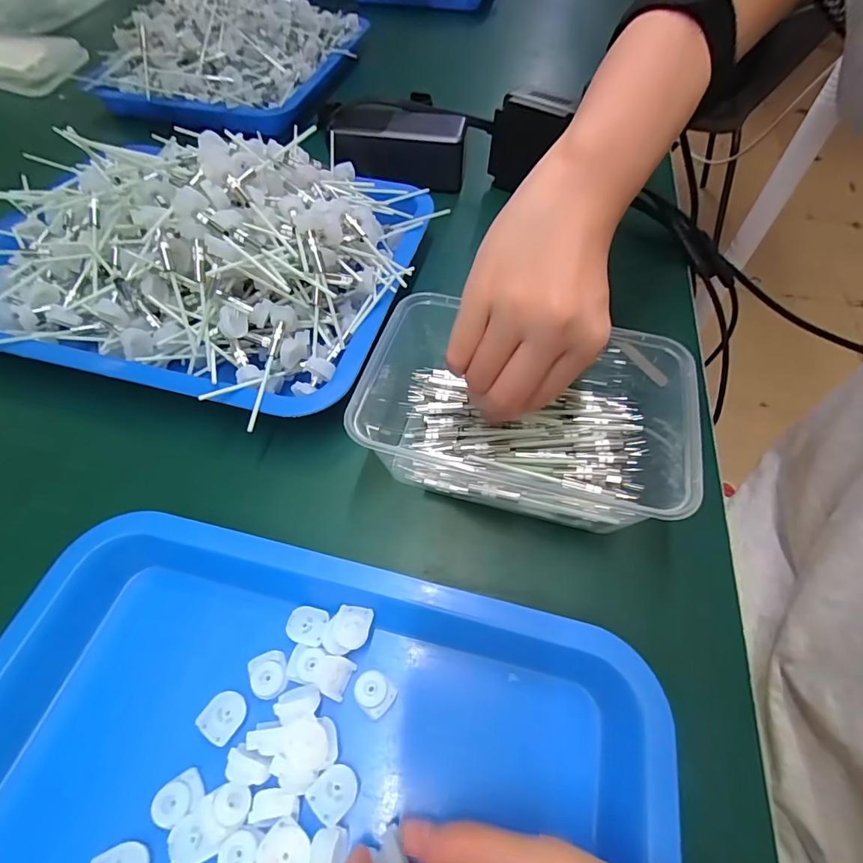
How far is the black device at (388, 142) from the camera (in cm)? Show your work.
Opposite edges: (327, 126), (464, 158)
True size ≈ 13.8 cm
Size in the image = √((464 - 327)² + (158 - 126)²) = 141 px
Focal length ≈ 460 px
Distance = focal length · true size / size in the image = 460 · 13.8 / 141 = 45.0 cm
